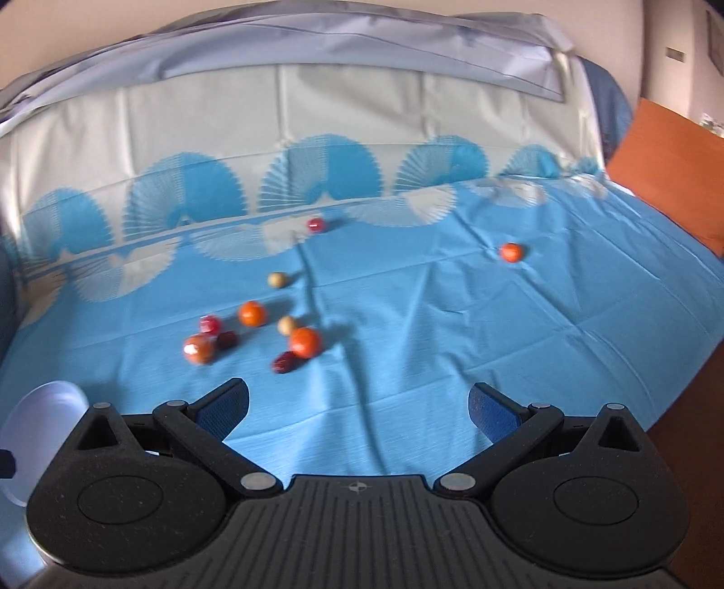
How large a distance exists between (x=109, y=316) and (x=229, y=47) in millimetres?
524

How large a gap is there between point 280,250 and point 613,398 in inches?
21.52

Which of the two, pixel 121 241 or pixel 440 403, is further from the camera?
pixel 121 241

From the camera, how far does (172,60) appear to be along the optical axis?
1.400 ft

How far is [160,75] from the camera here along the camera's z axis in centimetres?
43.8

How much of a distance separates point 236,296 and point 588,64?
1.23 metres

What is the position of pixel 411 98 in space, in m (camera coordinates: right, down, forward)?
(0.111, -0.443, 0.631)

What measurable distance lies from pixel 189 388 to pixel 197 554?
14.61 inches

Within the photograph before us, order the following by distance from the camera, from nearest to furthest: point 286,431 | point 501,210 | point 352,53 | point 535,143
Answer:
point 286,431, point 352,53, point 501,210, point 535,143

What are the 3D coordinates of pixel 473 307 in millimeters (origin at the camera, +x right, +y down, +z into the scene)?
(156, 5, 448)

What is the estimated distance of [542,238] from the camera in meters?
0.58

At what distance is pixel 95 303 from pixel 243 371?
366 millimetres

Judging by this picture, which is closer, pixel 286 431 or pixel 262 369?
pixel 286 431

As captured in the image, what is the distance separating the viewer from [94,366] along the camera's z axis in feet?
1.23

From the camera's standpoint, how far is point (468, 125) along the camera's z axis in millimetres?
691

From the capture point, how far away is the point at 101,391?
34.4cm

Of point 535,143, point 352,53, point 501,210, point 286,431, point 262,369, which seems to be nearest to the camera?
point 286,431

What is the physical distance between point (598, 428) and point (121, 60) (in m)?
0.76

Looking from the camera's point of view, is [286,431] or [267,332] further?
[267,332]

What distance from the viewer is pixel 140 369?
37.7cm

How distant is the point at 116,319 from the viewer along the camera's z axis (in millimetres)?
447

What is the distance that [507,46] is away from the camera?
615 mm

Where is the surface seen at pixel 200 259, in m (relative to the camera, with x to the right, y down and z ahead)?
(-0.287, -0.079, 0.558)
